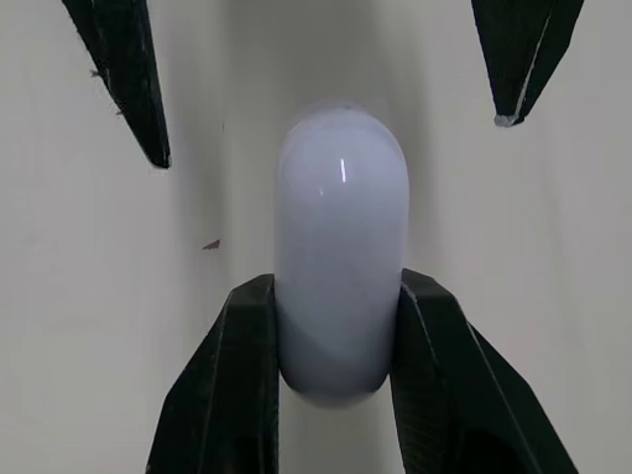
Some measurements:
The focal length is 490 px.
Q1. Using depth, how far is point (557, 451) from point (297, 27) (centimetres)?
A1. 16.9 centimetres

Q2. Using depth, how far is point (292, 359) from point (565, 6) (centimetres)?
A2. 7.9 centimetres

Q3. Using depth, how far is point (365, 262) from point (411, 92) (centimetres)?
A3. 13.9 centimetres

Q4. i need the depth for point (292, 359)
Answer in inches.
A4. 3.1 inches

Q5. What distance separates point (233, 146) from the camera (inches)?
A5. 6.9 inches

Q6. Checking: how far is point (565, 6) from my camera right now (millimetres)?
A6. 89 millimetres

